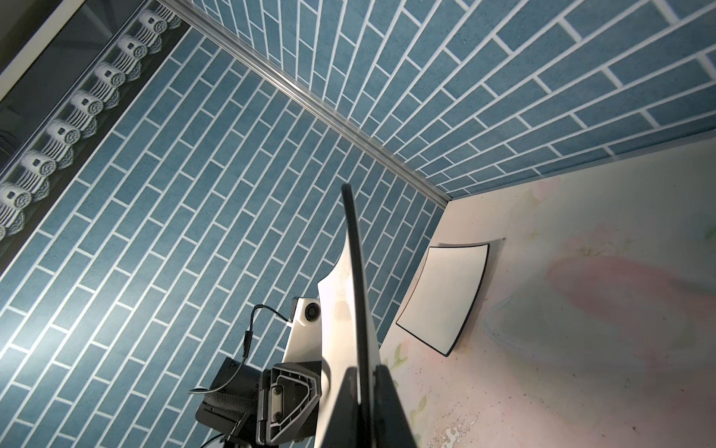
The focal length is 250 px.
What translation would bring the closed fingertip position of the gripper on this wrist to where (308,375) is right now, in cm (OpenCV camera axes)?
(-5.2, 7.9, 14.8)

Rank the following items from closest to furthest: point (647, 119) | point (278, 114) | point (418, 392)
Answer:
point (647, 119) < point (418, 392) < point (278, 114)

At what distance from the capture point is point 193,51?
654mm

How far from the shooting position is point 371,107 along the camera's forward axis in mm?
618

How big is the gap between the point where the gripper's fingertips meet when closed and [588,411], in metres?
0.325

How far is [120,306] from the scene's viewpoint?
23.11 inches

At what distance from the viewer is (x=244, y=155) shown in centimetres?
67.5

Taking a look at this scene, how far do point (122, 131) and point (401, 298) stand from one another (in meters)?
0.831

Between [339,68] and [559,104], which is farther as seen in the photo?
[339,68]

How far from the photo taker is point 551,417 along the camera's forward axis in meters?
0.295

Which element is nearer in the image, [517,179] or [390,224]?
[517,179]

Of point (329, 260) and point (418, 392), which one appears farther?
point (329, 260)

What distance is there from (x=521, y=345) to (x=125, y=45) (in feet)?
3.347

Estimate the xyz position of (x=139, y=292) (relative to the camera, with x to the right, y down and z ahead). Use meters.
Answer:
(-0.530, 0.134, 0.598)

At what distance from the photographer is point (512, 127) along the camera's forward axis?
45.1 centimetres

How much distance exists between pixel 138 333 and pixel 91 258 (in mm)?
191

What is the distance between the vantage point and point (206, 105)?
65.5cm

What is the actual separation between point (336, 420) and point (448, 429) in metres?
0.441

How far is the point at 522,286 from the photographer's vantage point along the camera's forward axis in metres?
0.413

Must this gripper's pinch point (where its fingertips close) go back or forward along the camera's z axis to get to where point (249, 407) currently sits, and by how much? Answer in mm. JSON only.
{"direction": "forward", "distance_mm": 204}

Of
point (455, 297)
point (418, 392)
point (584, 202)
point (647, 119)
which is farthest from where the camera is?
point (455, 297)

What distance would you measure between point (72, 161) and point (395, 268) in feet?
2.728

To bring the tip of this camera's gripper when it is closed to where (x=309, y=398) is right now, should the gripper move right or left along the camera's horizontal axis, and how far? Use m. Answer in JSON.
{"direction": "left", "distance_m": 0.049}

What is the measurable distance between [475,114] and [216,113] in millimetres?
631

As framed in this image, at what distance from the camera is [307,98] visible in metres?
0.713

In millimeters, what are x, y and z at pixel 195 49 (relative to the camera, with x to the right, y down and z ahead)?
(-433, -445, 655)

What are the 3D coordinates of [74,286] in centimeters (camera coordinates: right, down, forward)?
(-64.7, 11.4, 56.6)
